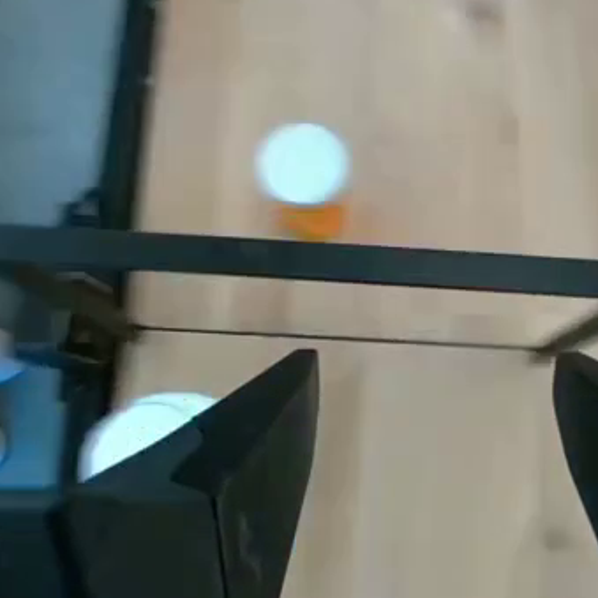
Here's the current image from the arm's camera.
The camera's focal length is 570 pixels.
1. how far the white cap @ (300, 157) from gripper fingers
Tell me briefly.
Estimated at 20.5 cm.
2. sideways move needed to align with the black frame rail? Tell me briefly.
My estimate is 10.6 cm left.
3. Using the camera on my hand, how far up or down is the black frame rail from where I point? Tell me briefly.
Jog 1.2 cm up.
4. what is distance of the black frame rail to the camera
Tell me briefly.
15.2 cm.
